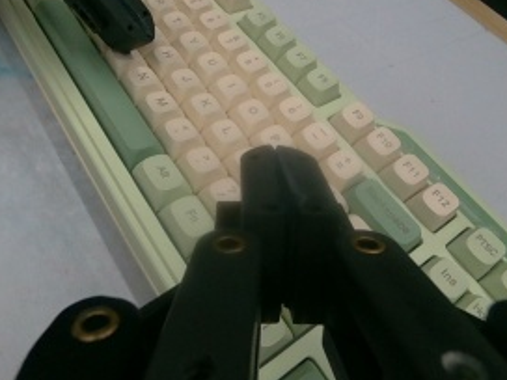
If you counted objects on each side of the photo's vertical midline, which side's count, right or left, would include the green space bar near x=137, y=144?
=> left
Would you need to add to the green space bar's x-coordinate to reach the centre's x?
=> yes
